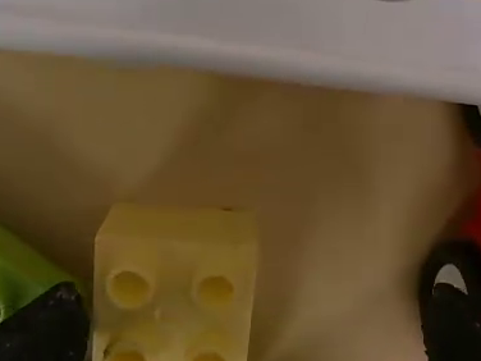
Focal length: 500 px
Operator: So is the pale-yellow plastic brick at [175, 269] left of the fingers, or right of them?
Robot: left
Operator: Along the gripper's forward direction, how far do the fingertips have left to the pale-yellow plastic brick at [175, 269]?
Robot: 0.7 centimeters
